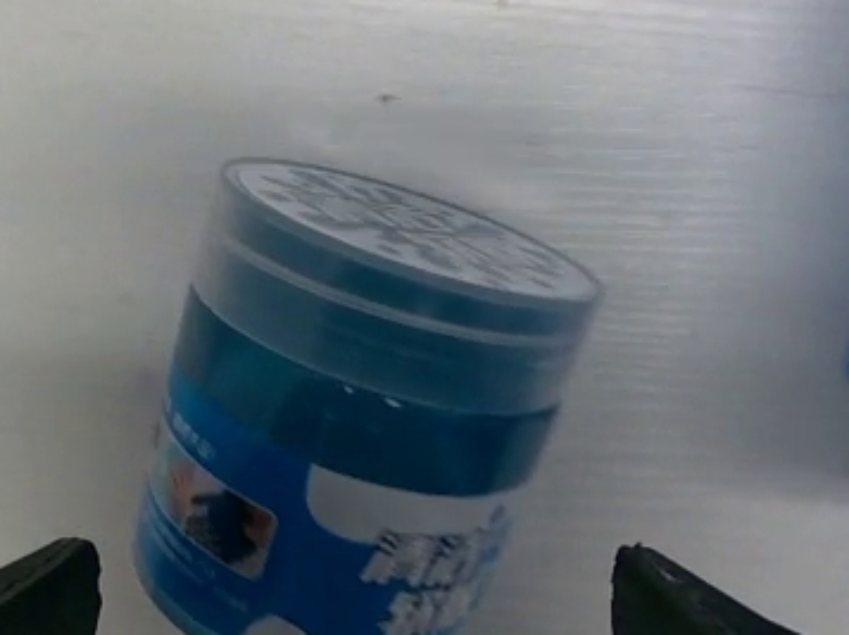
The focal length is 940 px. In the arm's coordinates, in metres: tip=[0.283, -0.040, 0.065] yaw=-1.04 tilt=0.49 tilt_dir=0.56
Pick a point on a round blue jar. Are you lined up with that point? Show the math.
Round blue jar: at (379, 343)
Going straight down, the gripper lands at: (350, 563)
Gap right in the picture ≈ 0.005 m
Gap up in the picture ≈ 0.039 m
Picture right, in the arm's axes = (cos(yaw), sin(yaw)) = (cos(-1.04), sin(-1.04)) = (0.506, -0.862)
Picture up, in the arm's axes = (-sin(yaw), cos(yaw)) = (0.862, 0.506)
Move = gap right × picture right + gap up × picture up = 0.005 × (0.506, -0.862) + 0.039 × (0.862, 0.506) = (0.036, 0.015) m
Goal = tip + move = (0.283, -0.040) + (0.036, 0.015) = (0.319, -0.025) m
Distance to move = √(0.036² + 0.015²) = 0.039 m
Lined up (within 0.02 m)? 0.039 ≥ 0.02, so no
